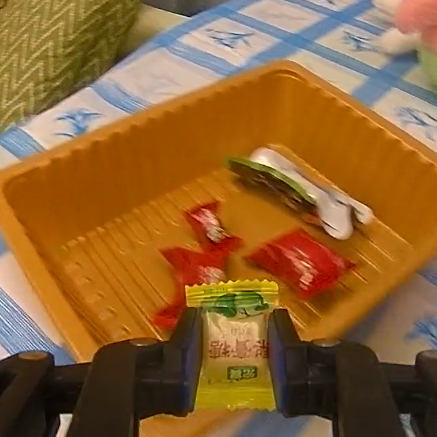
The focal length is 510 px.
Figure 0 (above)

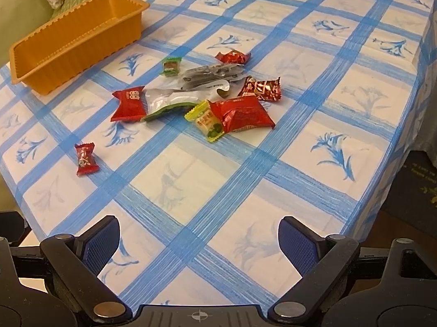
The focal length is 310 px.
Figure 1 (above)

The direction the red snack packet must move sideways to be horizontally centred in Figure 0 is left.
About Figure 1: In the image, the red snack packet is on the left.
